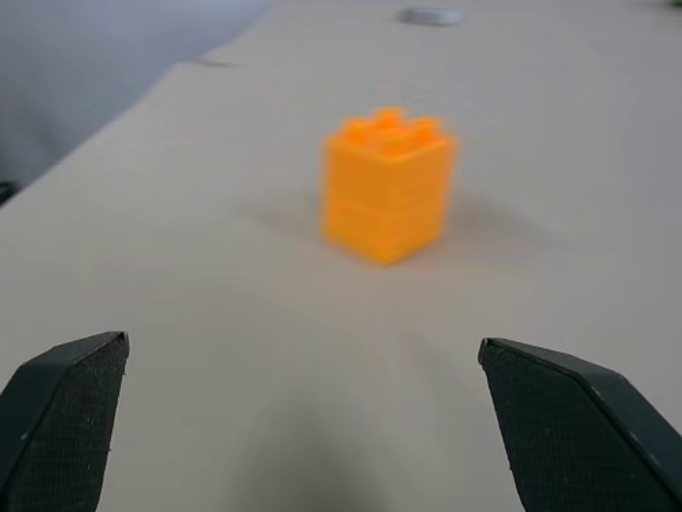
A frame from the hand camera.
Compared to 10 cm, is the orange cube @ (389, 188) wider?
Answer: no
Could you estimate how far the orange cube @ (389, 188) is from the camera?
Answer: 18.5 cm
